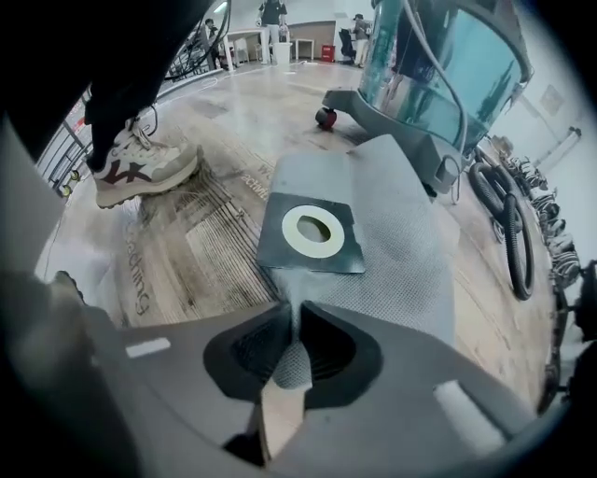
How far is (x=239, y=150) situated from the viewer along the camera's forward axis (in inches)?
10.24

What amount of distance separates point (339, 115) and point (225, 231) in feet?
1.47

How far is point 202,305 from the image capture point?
148 mm

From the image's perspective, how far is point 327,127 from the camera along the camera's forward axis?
0.30 metres

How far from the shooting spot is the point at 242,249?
17.6 cm

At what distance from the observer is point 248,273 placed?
6.49 inches

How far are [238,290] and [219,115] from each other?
546mm

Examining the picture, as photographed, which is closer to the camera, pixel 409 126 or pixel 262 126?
pixel 409 126

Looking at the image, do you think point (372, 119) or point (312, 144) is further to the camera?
point (312, 144)

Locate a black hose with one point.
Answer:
(515, 234)

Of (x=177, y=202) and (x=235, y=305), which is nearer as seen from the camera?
(x=235, y=305)

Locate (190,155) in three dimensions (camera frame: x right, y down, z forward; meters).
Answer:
(-0.216, -0.156, 0.218)

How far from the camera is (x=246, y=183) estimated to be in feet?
0.73

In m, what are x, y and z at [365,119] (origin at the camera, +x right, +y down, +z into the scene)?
(0.126, -0.217, 0.211)

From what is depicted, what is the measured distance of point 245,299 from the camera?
0.504 ft

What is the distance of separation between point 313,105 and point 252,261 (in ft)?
1.72

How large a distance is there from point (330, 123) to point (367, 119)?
11.3 centimetres

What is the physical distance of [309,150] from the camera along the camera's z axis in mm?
259
